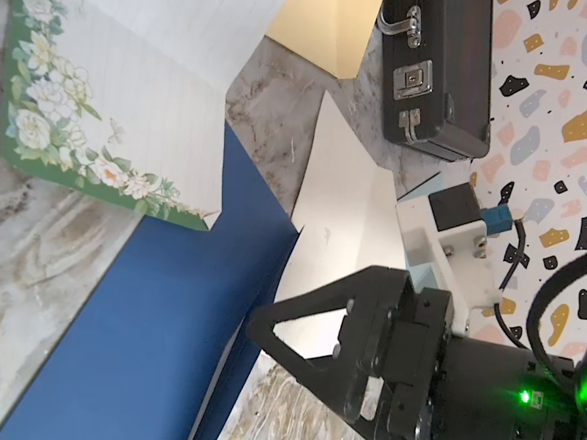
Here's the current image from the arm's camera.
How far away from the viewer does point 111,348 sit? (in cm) About 22.5 cm.
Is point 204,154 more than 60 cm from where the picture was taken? no
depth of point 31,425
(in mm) 191 mm or so.
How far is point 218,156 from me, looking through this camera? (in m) It's roughly 0.294 m from the lens.
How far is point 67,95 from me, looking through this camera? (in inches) About 8.6 in from the camera.
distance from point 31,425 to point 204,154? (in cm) My estimate is 16.7 cm.
